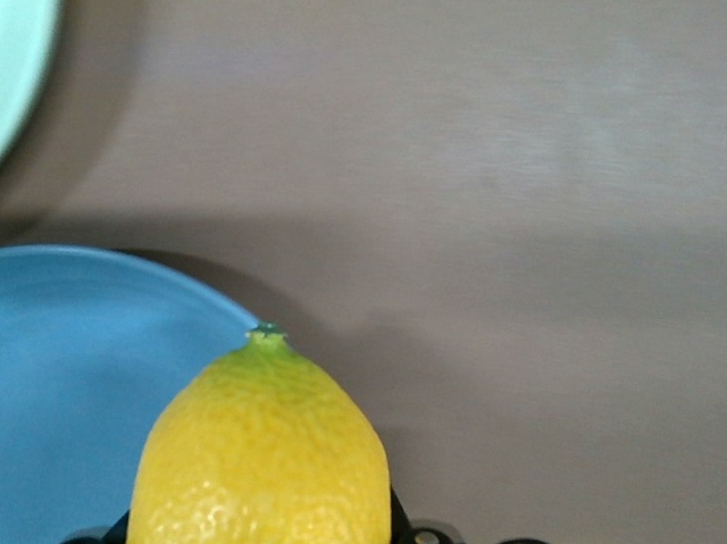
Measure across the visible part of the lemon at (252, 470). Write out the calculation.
Real span ≈ 5.6 cm
Edge pixels: (138, 470), (387, 470)
Span in pixels = 387 - 138 = 249 px
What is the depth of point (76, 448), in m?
0.19
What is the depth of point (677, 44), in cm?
15.6
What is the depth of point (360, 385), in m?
0.18
